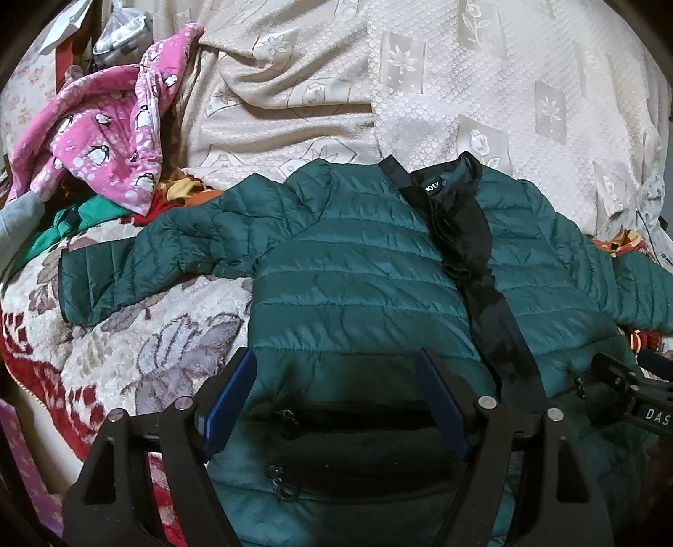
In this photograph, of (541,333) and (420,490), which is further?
(541,333)

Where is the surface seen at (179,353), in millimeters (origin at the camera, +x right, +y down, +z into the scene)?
(-153, 69, 213)

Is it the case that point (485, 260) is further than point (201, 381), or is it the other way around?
point (485, 260)

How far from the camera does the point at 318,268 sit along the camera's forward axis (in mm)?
248

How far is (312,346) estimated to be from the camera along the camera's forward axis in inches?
7.00

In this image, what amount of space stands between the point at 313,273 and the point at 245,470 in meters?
0.176

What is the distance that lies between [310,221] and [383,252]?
0.094m

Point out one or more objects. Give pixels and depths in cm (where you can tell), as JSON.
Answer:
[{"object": "dark green quilted puffer jacket", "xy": [358, 269], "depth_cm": 25.3}, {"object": "pink penguin-print garment", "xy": [109, 130]}, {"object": "zip pocket", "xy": [353, 416], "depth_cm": 14.9}]

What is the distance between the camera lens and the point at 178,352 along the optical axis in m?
0.214

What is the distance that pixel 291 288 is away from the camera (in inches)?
8.71

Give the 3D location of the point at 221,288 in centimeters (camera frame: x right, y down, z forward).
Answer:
(-13.7, 0.7, 28.8)

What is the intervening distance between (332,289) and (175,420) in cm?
17.3

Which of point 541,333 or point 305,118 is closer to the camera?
point 541,333

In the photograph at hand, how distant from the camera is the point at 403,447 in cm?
13.4

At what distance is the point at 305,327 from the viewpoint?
0.614 feet

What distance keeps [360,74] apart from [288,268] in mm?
392

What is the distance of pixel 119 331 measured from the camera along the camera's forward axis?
235 mm

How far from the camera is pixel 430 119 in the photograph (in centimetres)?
34.4
